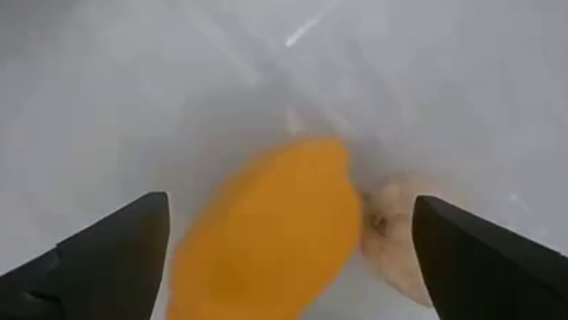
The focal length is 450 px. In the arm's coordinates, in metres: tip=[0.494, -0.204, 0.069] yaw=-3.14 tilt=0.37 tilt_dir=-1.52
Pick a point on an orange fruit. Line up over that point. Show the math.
Orange fruit: at (265, 238)
Where the gripper would land: (290, 197)
Offset right in the image ≈ -0.007 m
Offset up in the image ≈ -0.011 m
Image right, in the arm's axes = (cos(yaw), sin(yaw)) = (cos(-3.14), sin(-3.14)) = (-1.000, -0.002)
Image up, in the arm's axes = (-sin(yaw), cos(yaw)) = (0.002, -1.000)
Move = offset right * image right + offset up * image up = -0.007 * (-1.000, -0.002) + (-0.011) * (0.002, -1.000) = (0.007, 0.011) m
Goal = tip + move = (0.494, -0.204) + (0.007, 0.011) = (0.501, -0.193) m
Length of the move = sqrt(0.007^2 + 0.011^2) = 0.013 m
Lined up already (within 0.02 m)? 0.013 < 0.02, so yes
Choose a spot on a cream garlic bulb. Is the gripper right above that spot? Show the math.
Cream garlic bulb: at (398, 245)
Where the gripper would land: (290, 197)
Offset right in the image ≈ 0.037 m
Offset up in the image ≈ -0.018 m
Image right, in the arm's axes = (cos(yaw), sin(yaw)) = (cos(-3.14), sin(-3.14)) = (-1.000, -0.002)
Image up, in the arm's axes = (-sin(yaw), cos(yaw)) = (0.002, -1.000)
Move = offset right * image right + offset up * image up = 0.037 * (-1.000, -0.002) + (-0.018) * (0.002, -1.000) = (-0.037, 0.018) m
Goal = tip + move = (0.494, -0.204) + (-0.037, 0.018) = (0.457, -0.186) m
Length of the move = sqrt((-0.037)^2 + 0.018^2) = 0.041 m
Lined up (within 0.02 m)? 0.041 >= 0.02, so no
